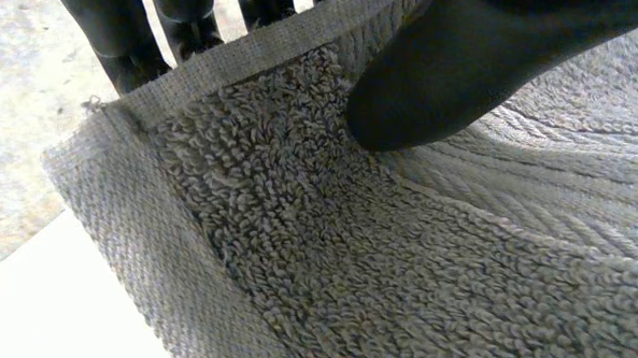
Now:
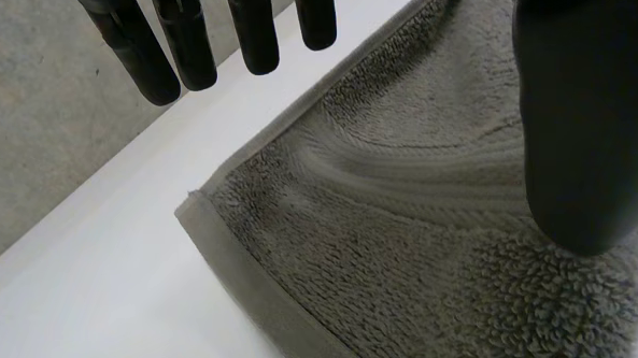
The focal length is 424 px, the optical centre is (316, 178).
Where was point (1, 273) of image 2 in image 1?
out of view
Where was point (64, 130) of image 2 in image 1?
[17, 175]
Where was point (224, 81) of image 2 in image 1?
hidden
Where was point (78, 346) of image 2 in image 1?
out of view
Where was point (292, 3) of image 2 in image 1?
hidden
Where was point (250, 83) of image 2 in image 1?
hidden
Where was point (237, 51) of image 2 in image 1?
hidden
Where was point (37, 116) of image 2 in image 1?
out of view
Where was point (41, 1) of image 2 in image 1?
out of view
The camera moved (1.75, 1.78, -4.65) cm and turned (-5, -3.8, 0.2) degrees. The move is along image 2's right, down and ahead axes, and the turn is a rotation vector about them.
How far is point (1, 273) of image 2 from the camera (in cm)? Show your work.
Match in image 1: out of view, so can't triangulate
Depth ~ 50.8 cm
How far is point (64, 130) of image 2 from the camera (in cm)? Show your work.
Match in image 1: (17, 175)
Lens distortion: small
Without the rotation = (17, 175) rotated by (5, 3.8, -0.2) degrees = (56, 140)
Disparity in y = 140 - 130 = 10 px
Pixels from centre = 140 - 178 = -38 px
Depth = (focal length * move down - pixels from centre * move ahead) / disparity = (424 * 1.78 - (-38) * (-4.65)) / 10 = (754.72 - 176.7) / 10 = 578.02 / 10 = 57.8 cm
